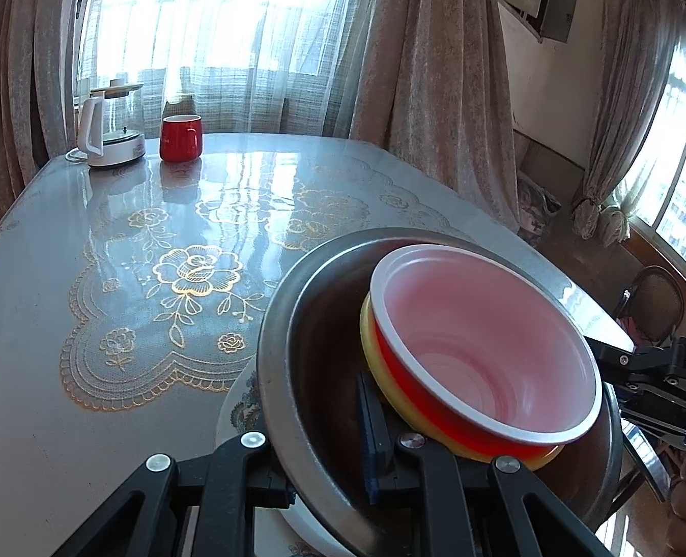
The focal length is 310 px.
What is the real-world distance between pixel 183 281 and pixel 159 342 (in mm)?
76

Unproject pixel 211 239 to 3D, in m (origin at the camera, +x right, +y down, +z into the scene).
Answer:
(-0.147, -0.045, 0.326)

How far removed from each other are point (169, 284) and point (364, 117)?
3.287ft

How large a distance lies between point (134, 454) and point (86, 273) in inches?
7.93

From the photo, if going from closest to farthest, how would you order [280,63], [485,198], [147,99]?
[147,99] < [280,63] < [485,198]

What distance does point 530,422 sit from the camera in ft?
0.385

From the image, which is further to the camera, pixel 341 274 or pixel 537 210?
pixel 537 210

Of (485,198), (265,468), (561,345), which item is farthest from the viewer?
(485,198)

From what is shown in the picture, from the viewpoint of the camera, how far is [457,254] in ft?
0.482

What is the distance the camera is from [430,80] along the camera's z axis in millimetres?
904

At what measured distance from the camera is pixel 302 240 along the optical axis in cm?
36.7

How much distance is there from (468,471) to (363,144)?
3.229 ft

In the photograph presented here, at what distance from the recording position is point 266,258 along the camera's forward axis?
320mm

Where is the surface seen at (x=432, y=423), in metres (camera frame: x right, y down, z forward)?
(0.026, 0.042, 0.081)

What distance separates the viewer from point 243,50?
0.792 meters

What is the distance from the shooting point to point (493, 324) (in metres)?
0.150

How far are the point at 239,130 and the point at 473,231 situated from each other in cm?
84.7

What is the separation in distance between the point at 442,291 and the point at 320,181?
448 millimetres

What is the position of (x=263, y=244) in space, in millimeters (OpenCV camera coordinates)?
(-89, -38, 341)

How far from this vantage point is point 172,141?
18.57 inches

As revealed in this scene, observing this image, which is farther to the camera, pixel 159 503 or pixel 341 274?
pixel 341 274

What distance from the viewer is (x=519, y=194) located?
191.7 cm

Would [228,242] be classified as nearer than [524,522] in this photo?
No
